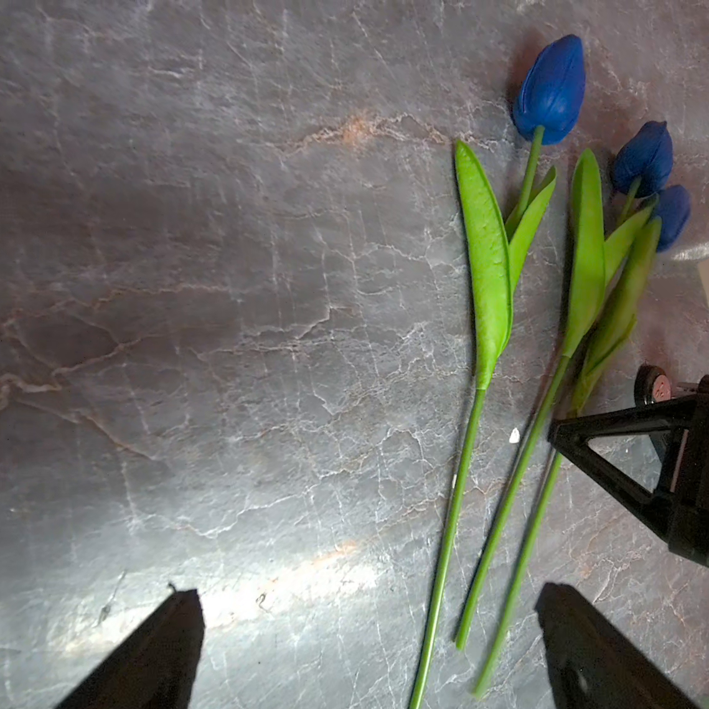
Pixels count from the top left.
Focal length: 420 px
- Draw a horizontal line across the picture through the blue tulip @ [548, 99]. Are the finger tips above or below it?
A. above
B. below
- B. below
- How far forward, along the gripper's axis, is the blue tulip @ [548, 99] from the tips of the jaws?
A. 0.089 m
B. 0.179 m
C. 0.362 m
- B. 0.179 m
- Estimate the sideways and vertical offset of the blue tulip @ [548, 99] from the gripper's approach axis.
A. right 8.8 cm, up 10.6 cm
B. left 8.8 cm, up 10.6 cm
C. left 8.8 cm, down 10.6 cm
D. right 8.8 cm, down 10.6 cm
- A. right 8.8 cm, up 10.6 cm
